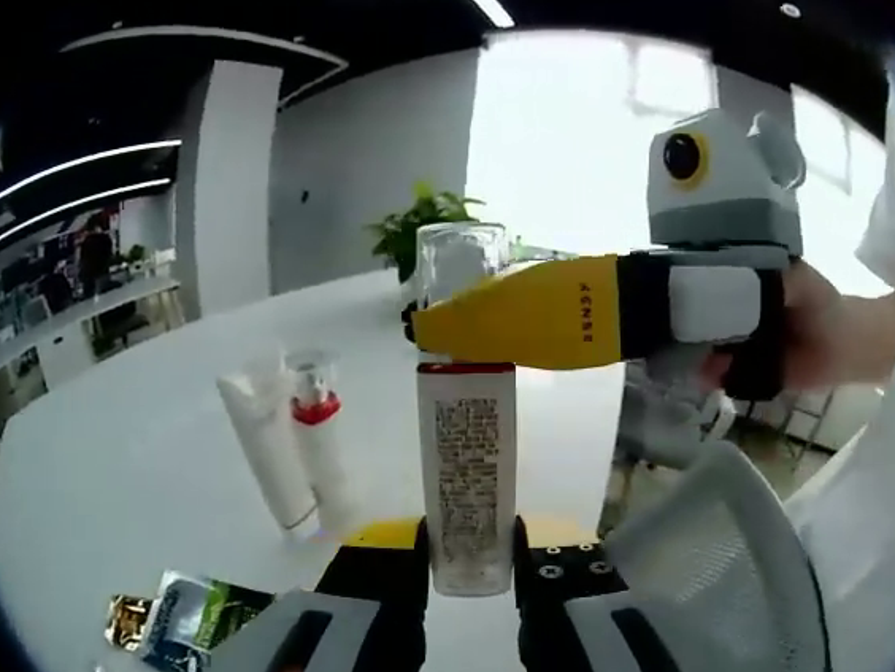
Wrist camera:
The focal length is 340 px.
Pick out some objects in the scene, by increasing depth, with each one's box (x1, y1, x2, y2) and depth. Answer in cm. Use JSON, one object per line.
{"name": "white squeeze tube", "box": [417, 222, 517, 596], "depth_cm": 8.5}
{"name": "white squeeze tube", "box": [217, 357, 316, 535], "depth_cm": 19.8}
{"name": "green potted plant", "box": [367, 181, 482, 284], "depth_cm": 92.5}

